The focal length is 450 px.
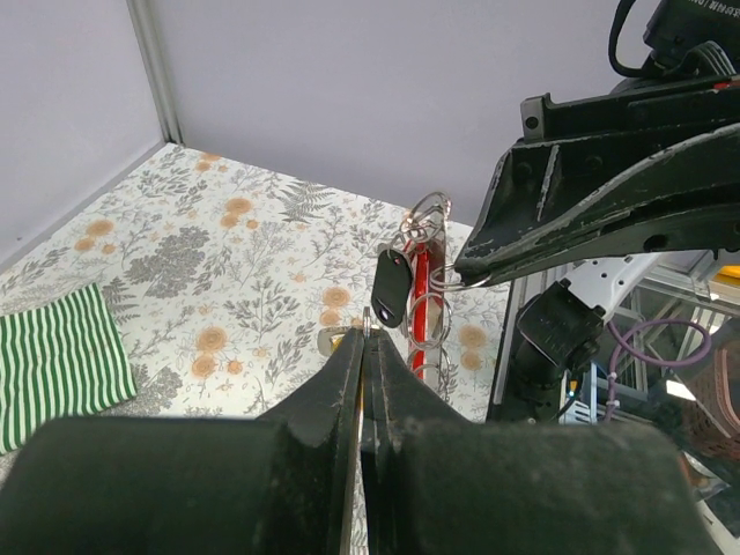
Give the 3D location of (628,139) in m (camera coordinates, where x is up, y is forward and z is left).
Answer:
(0.060, 0.184, -0.106)

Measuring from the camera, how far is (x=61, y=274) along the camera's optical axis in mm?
650

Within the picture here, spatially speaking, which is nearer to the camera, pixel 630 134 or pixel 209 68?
pixel 630 134

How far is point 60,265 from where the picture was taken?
26.05 inches

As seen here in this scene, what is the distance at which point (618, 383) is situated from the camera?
0.613m

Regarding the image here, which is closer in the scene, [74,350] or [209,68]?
[74,350]

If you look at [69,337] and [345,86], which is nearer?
[69,337]

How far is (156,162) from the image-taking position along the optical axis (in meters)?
0.853

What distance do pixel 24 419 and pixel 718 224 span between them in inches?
25.24

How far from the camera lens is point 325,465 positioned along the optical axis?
1.79 inches

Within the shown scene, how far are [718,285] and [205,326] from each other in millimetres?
826

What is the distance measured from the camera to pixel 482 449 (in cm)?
3.2

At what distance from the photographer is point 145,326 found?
0.602 m

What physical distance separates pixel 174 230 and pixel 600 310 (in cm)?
63.3

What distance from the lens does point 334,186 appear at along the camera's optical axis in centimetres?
90.2

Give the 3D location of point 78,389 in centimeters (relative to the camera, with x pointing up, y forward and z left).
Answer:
(-12.5, 52.6, 34.9)

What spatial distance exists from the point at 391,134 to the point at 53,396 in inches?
24.59

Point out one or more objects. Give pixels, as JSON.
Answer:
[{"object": "strap", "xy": [419, 275]}, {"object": "black fob", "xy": [391, 289]}]
